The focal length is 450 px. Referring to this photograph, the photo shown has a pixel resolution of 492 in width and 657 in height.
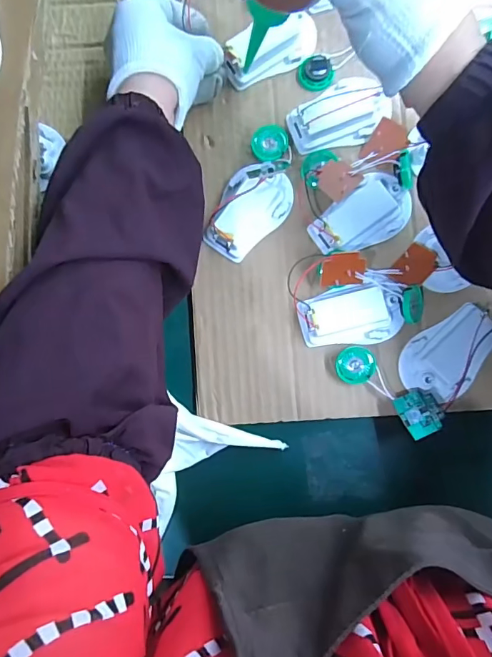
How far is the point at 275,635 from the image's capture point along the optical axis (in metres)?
0.186

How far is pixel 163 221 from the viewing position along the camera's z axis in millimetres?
275

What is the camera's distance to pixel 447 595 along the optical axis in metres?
0.204

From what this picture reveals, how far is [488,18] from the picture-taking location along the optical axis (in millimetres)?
378

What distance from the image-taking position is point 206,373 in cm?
35.2

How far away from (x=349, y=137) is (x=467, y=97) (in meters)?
0.140

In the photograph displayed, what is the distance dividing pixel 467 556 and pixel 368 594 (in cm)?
6.3

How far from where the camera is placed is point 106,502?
0.639 feet

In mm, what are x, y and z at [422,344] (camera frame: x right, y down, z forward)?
(133, 13, 346)

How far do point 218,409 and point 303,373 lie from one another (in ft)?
0.239

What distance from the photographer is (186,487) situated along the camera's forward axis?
34.1cm

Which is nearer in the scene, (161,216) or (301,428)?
(161,216)

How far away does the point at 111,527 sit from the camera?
0.189 meters

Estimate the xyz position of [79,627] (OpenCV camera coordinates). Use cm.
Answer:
(-6.3, 11.2, 15.7)

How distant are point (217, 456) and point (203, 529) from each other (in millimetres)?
59

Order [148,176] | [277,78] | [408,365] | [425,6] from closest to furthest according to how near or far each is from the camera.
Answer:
[425,6] → [148,176] → [408,365] → [277,78]

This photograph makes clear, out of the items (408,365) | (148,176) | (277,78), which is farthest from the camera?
(277,78)

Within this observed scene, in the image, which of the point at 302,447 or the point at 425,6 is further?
the point at 302,447

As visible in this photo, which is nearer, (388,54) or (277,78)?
(388,54)

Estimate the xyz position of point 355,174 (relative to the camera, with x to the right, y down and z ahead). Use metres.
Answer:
(0.083, -0.115, 0.354)

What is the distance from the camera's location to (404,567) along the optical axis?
194 mm

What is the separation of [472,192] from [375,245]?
0.357 ft

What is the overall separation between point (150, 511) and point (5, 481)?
0.071 metres
